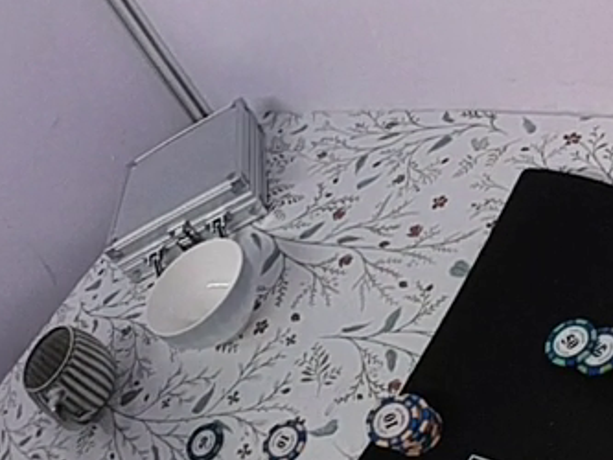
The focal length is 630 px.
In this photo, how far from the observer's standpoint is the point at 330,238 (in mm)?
648

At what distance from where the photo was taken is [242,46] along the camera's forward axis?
2.789 ft

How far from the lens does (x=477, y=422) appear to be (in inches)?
16.36

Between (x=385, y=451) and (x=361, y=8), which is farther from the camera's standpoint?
(x=361, y=8)

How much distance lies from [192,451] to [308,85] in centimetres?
50.0

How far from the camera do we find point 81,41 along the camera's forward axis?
89.8cm

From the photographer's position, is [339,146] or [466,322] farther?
[339,146]

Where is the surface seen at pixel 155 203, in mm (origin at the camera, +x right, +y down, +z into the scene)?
(-188, -33, 769)

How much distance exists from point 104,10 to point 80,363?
569mm

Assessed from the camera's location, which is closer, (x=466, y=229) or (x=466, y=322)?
(x=466, y=322)

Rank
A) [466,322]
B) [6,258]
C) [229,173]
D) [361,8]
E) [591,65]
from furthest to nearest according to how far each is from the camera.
[6,258]
[229,173]
[361,8]
[591,65]
[466,322]

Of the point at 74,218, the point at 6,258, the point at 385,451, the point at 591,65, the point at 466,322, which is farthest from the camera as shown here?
the point at 74,218

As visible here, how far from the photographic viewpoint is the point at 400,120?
0.741 meters

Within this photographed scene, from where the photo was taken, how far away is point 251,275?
0.592 m

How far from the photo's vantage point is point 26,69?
846 mm

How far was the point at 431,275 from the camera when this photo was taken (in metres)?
0.543

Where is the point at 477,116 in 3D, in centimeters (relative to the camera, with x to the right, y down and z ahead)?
(18.8, -12.6, 67.1)

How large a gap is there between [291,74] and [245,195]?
0.209 meters

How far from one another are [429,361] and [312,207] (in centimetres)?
28.1

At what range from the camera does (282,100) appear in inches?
35.26

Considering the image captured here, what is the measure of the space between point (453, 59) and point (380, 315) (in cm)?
29.0

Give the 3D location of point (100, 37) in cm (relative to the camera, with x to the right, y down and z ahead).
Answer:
(-32.6, -29.7, 91.8)

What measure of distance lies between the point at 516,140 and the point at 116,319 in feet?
1.684
